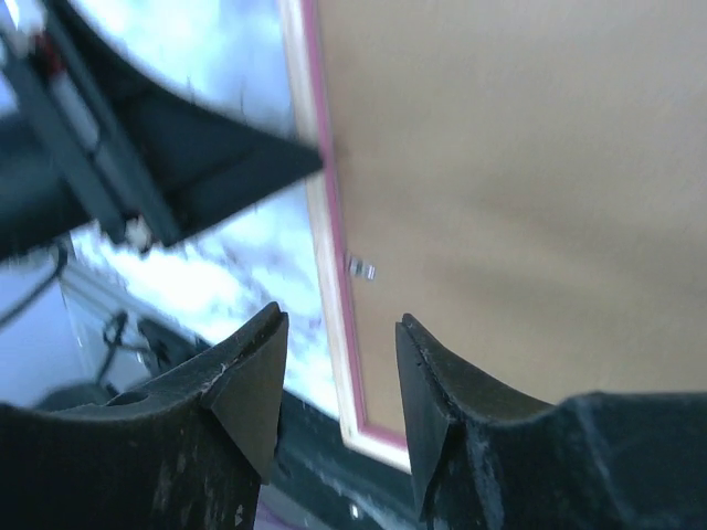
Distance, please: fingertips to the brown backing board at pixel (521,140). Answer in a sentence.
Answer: Distance from the claw tips to the brown backing board at pixel (521,140) is estimated at 4.4 in.
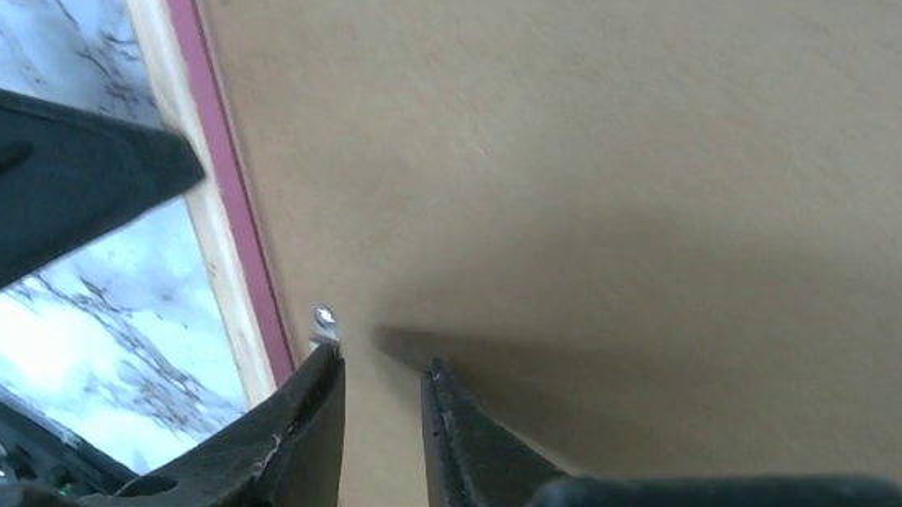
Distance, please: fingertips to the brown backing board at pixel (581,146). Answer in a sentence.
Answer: Distance from the claw tips to the brown backing board at pixel (581,146) is estimated at 2.7 in.
